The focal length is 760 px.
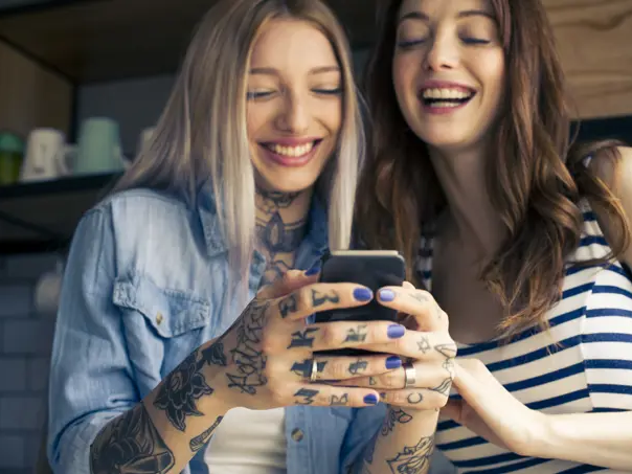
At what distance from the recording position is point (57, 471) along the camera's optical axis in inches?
40.5

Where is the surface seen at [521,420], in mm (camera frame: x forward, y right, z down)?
(966, 260, 232)

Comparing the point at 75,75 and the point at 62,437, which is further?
the point at 75,75

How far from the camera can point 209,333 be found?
113cm

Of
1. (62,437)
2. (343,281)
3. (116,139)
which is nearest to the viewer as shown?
(343,281)

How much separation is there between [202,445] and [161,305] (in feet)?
0.84

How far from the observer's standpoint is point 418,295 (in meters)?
0.78

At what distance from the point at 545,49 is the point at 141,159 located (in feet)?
2.14

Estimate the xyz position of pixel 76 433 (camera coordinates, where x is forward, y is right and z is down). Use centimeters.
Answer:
(99, -31, 25)

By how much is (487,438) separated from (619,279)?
0.30m

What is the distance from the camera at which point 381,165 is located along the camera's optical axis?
131 cm

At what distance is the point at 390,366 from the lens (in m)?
0.79

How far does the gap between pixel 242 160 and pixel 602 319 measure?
0.56 meters

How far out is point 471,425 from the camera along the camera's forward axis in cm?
102

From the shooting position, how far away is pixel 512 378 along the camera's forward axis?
1.09m

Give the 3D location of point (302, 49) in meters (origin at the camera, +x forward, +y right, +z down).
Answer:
(1.19, -0.02, -0.29)

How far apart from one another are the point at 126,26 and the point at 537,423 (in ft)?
4.47

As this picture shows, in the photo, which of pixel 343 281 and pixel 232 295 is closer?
pixel 343 281

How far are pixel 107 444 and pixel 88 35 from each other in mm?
1275

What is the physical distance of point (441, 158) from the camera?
4.10 feet

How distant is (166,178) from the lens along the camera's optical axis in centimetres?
121

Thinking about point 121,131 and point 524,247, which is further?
point 121,131

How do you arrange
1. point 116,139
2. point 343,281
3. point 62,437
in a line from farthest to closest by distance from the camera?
point 116,139, point 62,437, point 343,281
